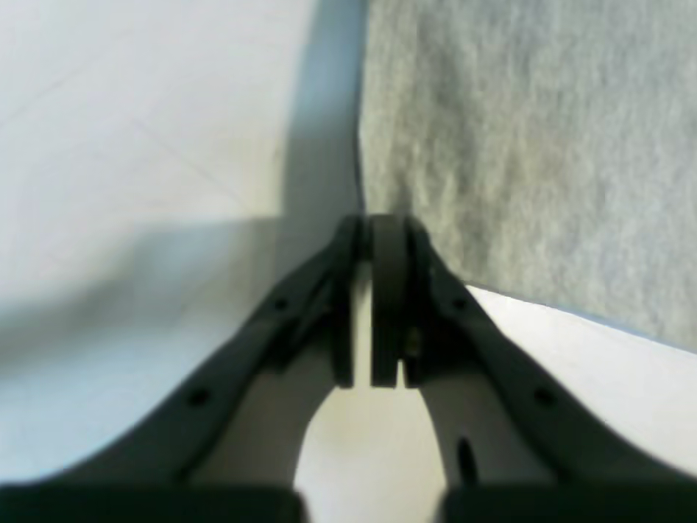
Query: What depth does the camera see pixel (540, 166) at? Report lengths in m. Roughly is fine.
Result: 0.14
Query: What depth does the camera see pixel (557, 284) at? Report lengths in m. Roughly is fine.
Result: 0.15
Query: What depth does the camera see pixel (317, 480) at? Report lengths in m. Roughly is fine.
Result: 0.11
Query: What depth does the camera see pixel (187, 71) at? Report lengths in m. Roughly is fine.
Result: 0.11
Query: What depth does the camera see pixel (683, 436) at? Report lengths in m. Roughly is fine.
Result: 0.17
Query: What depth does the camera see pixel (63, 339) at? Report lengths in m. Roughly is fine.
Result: 0.10
